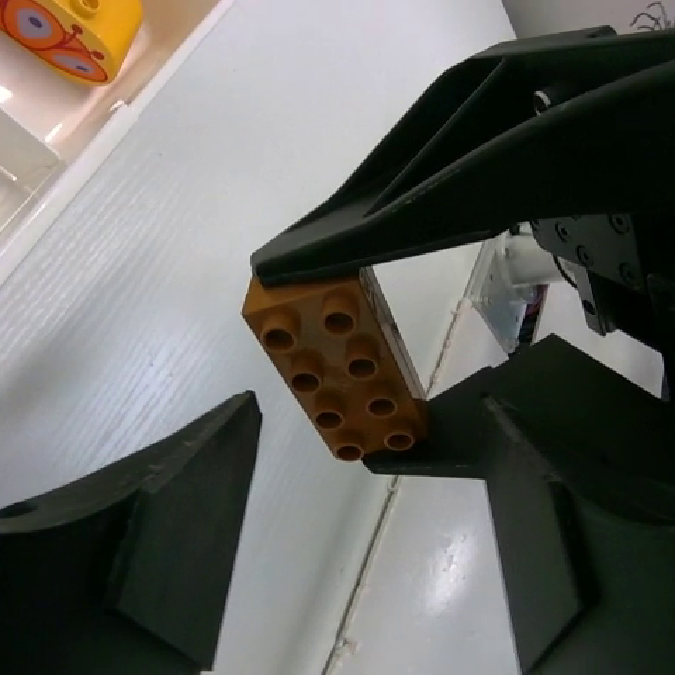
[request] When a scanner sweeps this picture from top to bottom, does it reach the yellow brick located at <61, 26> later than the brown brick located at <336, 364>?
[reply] No.
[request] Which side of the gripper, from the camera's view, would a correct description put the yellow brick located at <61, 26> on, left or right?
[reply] Left.
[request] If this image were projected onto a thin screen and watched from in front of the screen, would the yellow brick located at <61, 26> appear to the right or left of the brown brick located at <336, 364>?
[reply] Left.
